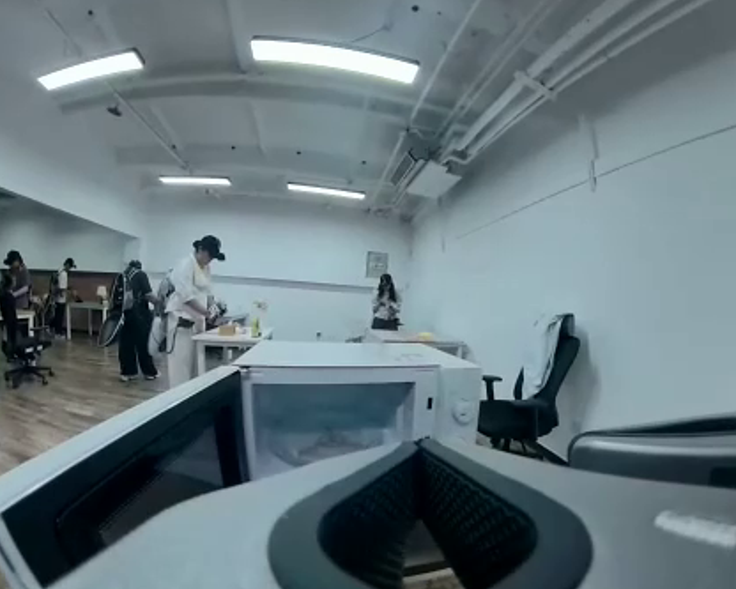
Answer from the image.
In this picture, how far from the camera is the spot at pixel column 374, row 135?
3422 millimetres.

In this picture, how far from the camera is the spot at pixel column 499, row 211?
2661 millimetres.

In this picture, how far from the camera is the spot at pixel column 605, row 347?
1315 millimetres.

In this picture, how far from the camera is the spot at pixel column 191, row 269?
2281 millimetres.

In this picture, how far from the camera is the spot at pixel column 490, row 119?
2020 millimetres.

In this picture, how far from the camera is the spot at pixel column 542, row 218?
2032 millimetres.

